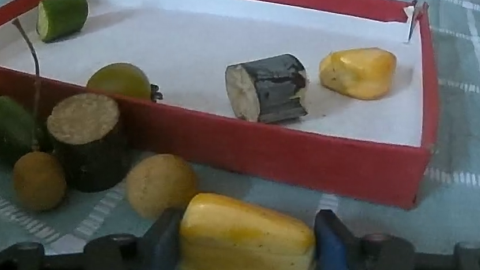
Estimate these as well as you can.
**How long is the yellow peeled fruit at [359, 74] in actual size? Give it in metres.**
0.046 meters

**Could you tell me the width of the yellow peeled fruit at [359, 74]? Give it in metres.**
0.030 meters

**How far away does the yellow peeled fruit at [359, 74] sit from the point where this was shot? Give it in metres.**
0.247 meters

